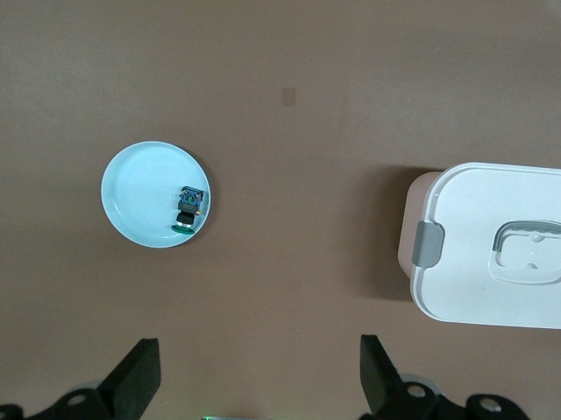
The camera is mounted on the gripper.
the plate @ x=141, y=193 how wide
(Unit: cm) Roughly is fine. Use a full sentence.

The width across the plate @ x=141, y=193 works out to 19 centimetres.

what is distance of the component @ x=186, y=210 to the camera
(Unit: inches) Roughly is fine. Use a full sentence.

Measured from the camera, the component @ x=186, y=210 is 23 inches away.

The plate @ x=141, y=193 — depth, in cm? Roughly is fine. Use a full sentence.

The distance from the camera to the plate @ x=141, y=193 is 60 centimetres.

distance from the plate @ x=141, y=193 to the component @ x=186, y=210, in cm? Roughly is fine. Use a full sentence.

From the plate @ x=141, y=193 to the component @ x=186, y=210 it is 9 centimetres.

